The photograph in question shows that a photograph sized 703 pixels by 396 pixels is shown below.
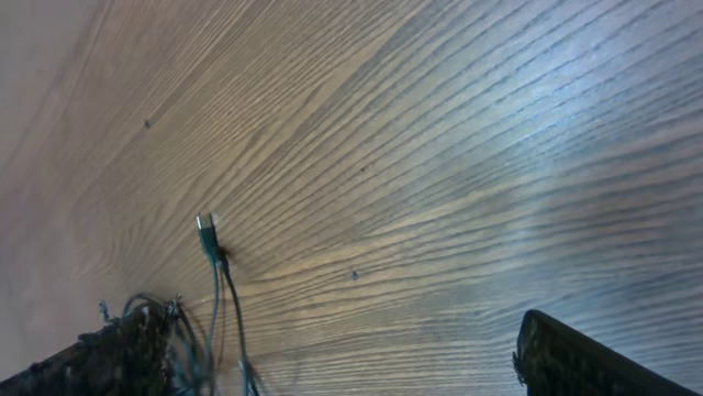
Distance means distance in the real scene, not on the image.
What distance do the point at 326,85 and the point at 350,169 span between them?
0.220ft

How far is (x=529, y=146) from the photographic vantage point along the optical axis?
204 mm

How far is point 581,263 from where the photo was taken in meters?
0.20

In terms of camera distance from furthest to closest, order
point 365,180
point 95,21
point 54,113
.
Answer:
1. point 54,113
2. point 95,21
3. point 365,180

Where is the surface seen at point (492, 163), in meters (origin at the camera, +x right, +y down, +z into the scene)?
(0.087, -0.020, 0.216)

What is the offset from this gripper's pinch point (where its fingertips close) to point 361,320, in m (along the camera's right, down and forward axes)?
(0.011, 0.064, 0.189)

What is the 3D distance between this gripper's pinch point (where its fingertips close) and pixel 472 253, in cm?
15.7

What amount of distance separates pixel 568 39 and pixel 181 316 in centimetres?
45.5

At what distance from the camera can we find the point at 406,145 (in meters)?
0.24

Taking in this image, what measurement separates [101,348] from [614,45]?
23.6 centimetres

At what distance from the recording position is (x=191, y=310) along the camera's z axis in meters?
0.41

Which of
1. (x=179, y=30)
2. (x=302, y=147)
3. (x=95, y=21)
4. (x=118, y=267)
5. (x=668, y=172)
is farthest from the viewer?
(x=118, y=267)

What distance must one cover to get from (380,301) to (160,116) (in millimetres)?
309

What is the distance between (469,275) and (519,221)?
4.8 cm

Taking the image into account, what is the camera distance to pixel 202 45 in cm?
33.9

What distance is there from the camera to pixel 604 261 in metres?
0.19

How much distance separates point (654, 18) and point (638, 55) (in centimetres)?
1.7

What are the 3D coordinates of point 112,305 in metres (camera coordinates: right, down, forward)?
(-0.347, 0.161, 0.520)

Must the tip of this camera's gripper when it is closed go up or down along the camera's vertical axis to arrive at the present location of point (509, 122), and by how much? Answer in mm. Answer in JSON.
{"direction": "up", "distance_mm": 78}

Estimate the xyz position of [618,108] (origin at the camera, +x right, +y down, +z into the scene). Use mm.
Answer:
(138, -44, 180)

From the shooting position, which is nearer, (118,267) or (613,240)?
(613,240)

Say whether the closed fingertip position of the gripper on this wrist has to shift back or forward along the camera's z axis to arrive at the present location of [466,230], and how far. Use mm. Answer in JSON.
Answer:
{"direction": "forward", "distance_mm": 135}

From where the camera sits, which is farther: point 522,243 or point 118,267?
point 118,267

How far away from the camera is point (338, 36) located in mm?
260

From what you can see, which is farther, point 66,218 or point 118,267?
point 66,218

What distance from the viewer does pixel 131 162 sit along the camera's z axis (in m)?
0.44

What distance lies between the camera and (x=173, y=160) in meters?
0.39
